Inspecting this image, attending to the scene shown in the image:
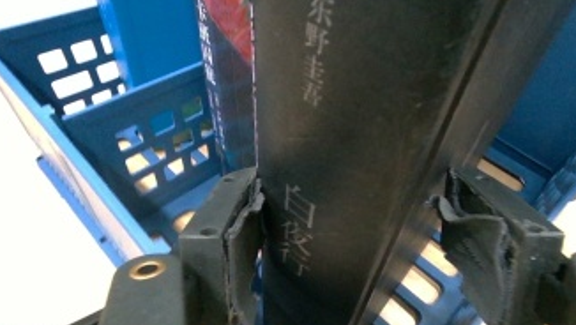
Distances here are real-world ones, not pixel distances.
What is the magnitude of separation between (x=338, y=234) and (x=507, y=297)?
0.035 m

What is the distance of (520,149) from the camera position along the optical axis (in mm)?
275

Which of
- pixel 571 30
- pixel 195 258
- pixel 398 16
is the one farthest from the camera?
pixel 571 30

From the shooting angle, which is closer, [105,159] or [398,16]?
[398,16]

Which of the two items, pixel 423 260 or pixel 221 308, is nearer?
pixel 221 308

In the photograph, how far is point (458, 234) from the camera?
0.265 feet

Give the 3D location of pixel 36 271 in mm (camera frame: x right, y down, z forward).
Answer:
(-131, 57, 212)

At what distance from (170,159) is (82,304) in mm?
85

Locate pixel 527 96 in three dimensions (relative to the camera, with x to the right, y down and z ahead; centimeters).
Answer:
(16.5, -4.6, 25.1)

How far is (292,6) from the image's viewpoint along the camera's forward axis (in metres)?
0.058

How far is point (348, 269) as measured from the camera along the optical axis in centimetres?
8.1

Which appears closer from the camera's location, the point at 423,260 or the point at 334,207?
the point at 334,207

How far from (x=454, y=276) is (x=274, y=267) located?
6.10 inches

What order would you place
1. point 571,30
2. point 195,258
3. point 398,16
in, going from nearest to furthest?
point 398,16 < point 195,258 < point 571,30

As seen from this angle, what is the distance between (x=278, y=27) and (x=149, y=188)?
20.5 cm

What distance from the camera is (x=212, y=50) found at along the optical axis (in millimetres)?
176

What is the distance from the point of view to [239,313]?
0.261ft

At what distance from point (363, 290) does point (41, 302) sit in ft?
0.613

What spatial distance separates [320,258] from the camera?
3.36 inches

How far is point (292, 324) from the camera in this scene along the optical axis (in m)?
0.118

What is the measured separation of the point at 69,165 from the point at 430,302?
0.607 ft

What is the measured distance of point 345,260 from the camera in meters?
0.080

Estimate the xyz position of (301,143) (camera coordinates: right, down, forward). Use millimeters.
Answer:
(3, -3, 71)
